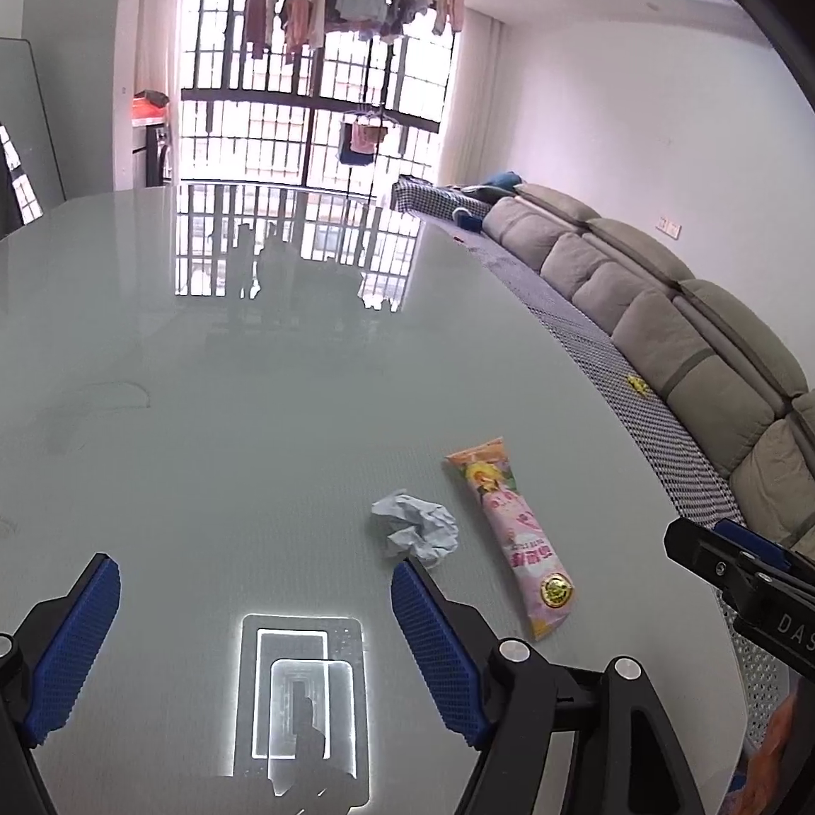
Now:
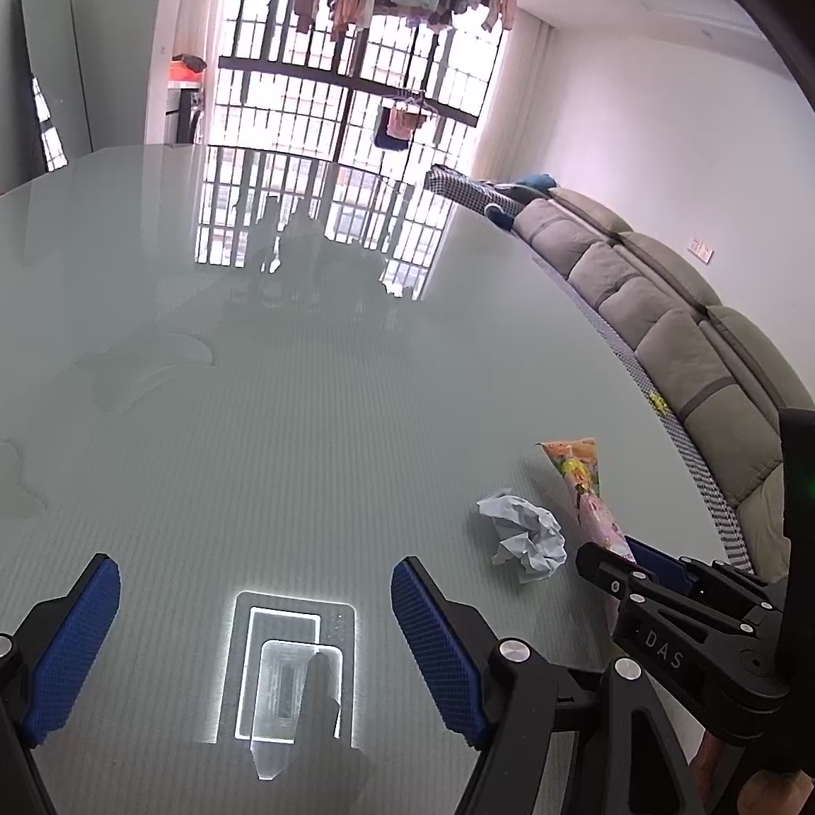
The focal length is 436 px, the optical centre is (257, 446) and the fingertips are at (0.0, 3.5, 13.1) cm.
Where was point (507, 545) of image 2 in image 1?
[394, 539]
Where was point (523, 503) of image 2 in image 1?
[409, 501]
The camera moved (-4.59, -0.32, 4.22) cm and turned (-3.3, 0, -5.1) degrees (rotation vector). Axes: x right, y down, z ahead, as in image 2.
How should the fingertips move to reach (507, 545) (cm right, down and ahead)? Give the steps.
Match in image 1: (394, 539)
Lens distortion: too large to triangulate
Depth ≈ 16.4 cm
Right of the camera ≈ 10.9 cm
Down from the camera ≈ 4.3 cm
From the fingertips = (right, down, depth) - fingertips = (10.9, 4.3, 16.4) - (0.0, 3.5, 13.1) = (10.9, 0.8, 3.3) cm
If I closed now, would that point be between the fingertips? no
